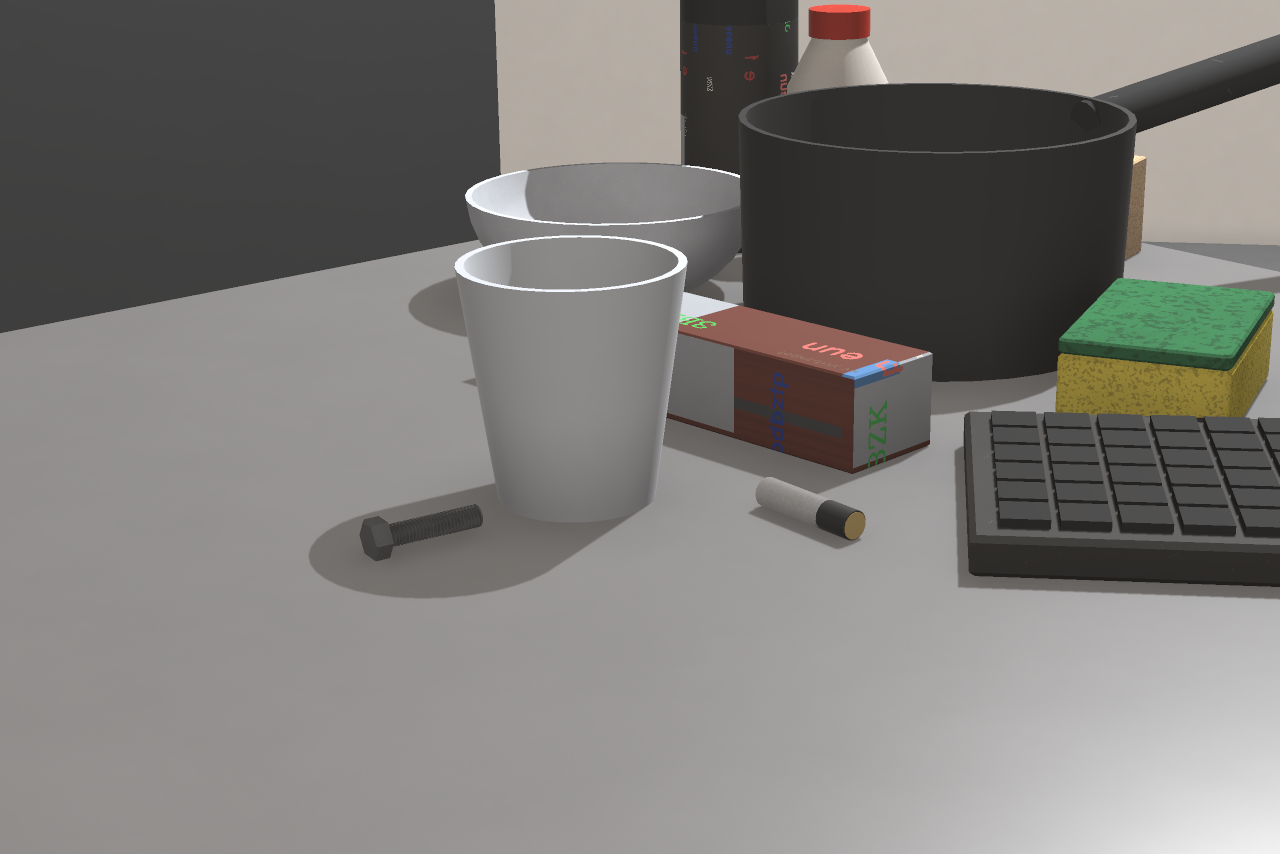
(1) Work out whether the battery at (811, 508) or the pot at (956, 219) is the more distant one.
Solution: the pot
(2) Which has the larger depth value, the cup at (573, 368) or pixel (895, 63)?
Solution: pixel (895, 63)
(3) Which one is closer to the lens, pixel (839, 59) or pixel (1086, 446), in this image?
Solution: pixel (1086, 446)
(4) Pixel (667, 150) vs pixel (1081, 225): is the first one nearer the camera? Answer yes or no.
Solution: no
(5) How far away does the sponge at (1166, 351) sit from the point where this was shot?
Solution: 78cm
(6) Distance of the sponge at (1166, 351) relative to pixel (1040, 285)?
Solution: 9cm
